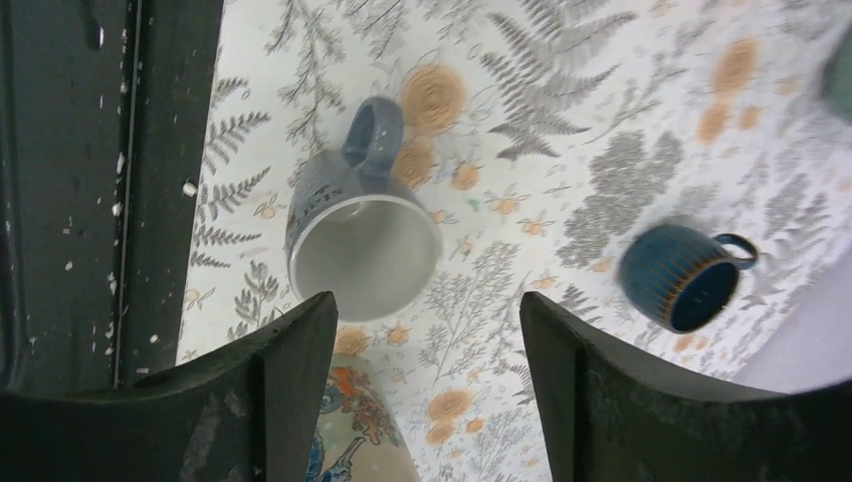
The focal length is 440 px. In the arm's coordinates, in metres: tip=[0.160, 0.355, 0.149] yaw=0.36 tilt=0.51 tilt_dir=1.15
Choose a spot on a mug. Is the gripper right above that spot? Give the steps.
Mug: at (362, 248)
Spot straight below the gripper: (347, 171)
Error right in the picture ≈ -0.002 m
Error up in the picture ≈ -0.037 m
Picture right, in the arm's axes = (cos(yaw), sin(yaw)) = (cos(0.36), sin(0.36)) = (0.936, 0.352)
Picture up, in the arm's axes = (-sin(yaw), cos(yaw)) = (-0.352, 0.936)
Move = error right × picture right + error up × picture up = -0.002 × (0.936, 0.352) + (-0.037) × (-0.352, 0.936) = (0.011, -0.035) m
New position = tip + move = (0.160, 0.355) + (0.011, -0.035) = (0.171, 0.320) m
Length of the move = √(0.011² + (-0.035)²) = 0.037 m
Lined up (within 0.02 m)? 0.037 ≥ 0.02, so no
